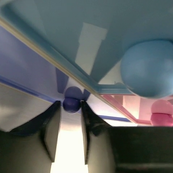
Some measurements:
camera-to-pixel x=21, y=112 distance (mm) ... 136
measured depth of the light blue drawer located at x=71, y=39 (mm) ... 75
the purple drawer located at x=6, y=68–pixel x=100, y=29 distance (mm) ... 81
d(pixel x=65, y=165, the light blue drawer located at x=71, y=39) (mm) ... 185
